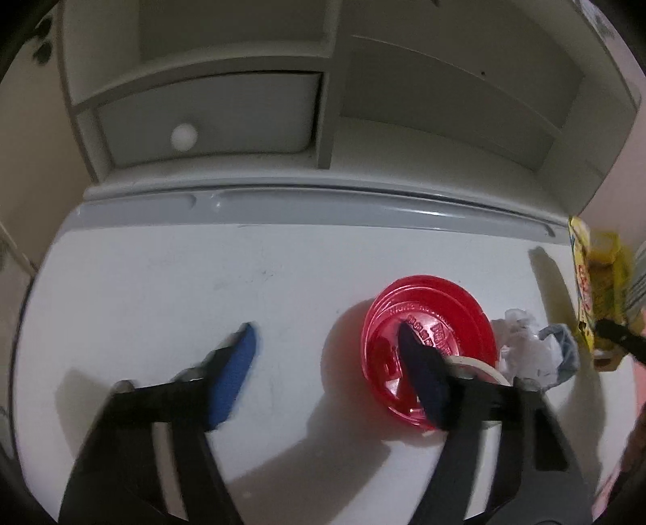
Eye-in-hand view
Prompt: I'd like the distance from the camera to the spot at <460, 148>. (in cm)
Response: 27.8

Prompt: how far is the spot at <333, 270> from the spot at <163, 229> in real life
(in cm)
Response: 11.5

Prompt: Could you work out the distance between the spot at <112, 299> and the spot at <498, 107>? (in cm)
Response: 49.4

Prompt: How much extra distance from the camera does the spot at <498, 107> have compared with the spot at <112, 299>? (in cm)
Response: 14.6

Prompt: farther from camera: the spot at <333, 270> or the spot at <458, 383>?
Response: spot at <333, 270>

